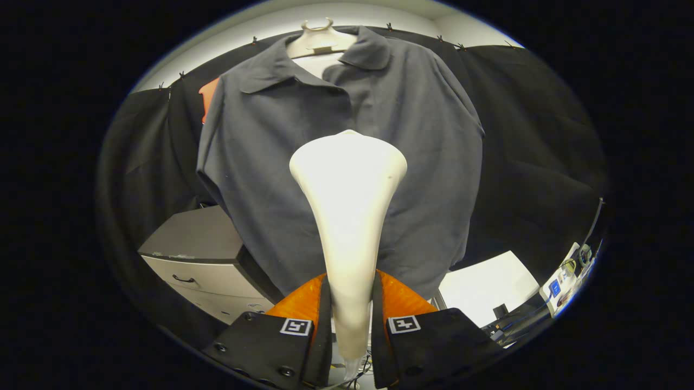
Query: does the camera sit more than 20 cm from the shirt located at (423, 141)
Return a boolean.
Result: True
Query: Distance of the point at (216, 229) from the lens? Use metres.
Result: 0.380 m
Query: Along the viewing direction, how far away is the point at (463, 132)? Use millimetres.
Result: 230 mm
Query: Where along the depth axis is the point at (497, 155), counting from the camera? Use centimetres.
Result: 77.5 cm
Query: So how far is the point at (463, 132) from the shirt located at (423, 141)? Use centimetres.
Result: 8.0 cm
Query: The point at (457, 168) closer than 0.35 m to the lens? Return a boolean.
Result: True
